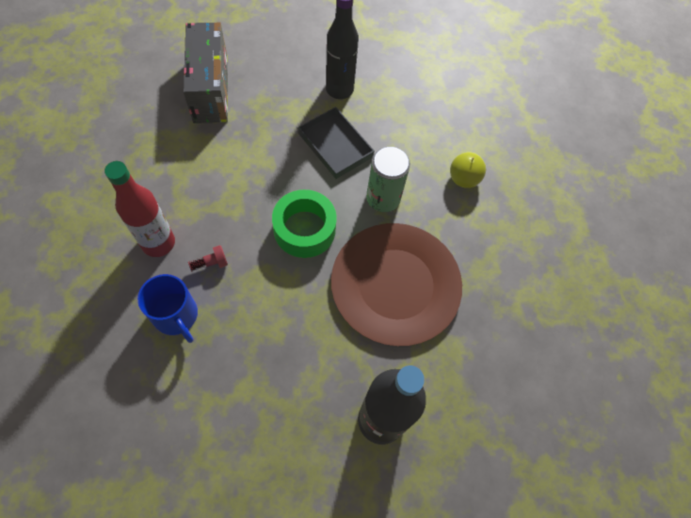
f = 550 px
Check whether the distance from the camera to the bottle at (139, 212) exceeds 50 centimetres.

Yes.

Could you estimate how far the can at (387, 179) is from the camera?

93.4 centimetres.

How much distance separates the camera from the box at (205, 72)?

104.0 centimetres.

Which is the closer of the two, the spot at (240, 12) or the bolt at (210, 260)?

The bolt at (210, 260).

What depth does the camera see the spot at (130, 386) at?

88.7 centimetres.

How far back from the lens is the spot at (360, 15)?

124.6 centimetres.

